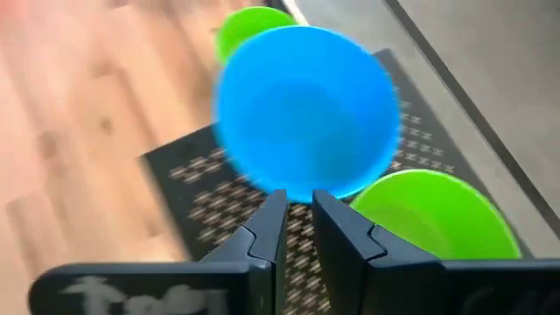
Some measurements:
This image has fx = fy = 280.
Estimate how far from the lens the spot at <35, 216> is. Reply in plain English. In this image, the depth of the spot at <35, 216> is roughly 12.5 inches.
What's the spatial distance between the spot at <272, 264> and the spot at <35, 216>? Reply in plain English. The vector from the spot at <272, 264> to the spot at <35, 216> has a length of 14.8 inches.
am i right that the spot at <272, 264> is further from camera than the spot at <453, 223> no
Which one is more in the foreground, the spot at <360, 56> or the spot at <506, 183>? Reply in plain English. Looking at the spot at <360, 56> and the spot at <506, 183>, the camera sits closer to the spot at <360, 56>.
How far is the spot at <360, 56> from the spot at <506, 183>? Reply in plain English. The distance from the spot at <360, 56> to the spot at <506, 183> is 64.4 inches.
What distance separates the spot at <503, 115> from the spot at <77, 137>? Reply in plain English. The actual distance between the spot at <503, 115> and the spot at <77, 137> is close to 73.6 inches.
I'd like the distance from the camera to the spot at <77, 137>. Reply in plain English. The z-distance from the camera to the spot at <77, 137> is 13.7 inches.
